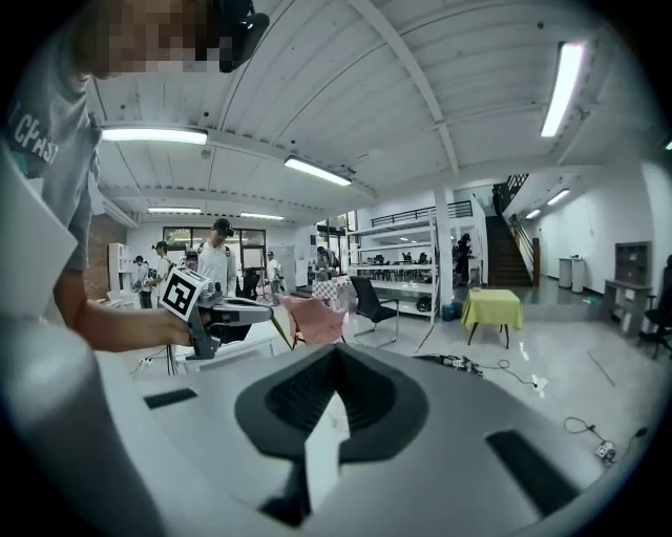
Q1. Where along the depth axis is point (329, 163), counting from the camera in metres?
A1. The camera is 2.41 meters from point (329, 163).

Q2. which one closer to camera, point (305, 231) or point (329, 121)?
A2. Pretty sure it's point (329, 121).

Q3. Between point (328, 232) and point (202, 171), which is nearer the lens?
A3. The nearer one is point (202, 171).

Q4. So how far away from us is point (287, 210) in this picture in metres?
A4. About 4.10 meters.

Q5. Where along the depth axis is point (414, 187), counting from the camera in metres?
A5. The depth is 2.96 meters.

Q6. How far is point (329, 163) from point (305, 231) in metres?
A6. About 3.39 meters, straight-line.

